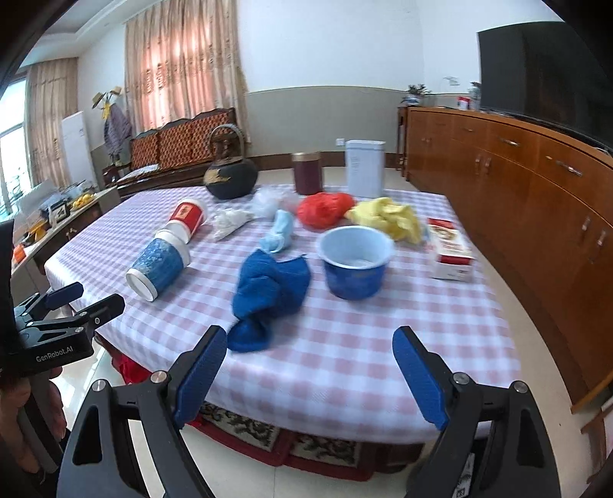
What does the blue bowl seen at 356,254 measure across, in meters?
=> Somewhere near 0.063 metres.
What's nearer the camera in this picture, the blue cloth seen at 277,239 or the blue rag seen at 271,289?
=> Should be the blue rag.
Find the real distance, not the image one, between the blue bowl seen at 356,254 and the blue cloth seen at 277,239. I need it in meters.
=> Roughly 0.111 metres in a straight line.
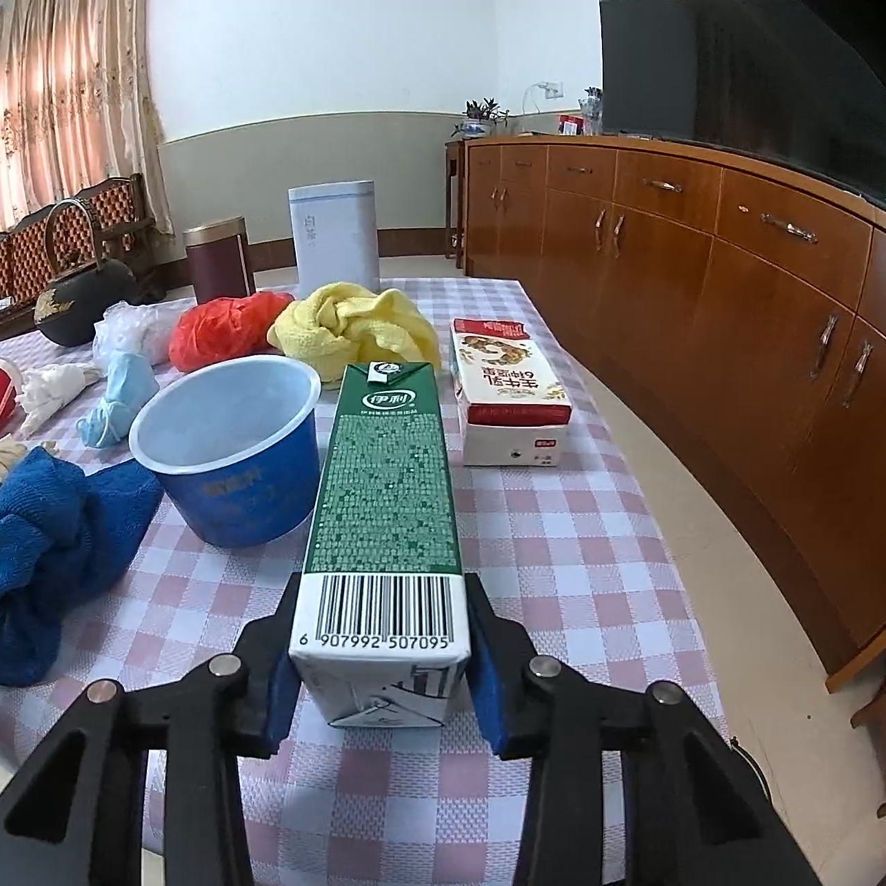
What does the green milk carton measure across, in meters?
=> Somewhere near 0.036 metres.
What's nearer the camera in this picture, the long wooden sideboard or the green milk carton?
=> Should be the green milk carton.
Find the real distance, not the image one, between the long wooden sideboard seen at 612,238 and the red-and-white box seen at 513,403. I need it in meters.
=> Roughly 1.142 metres in a straight line.
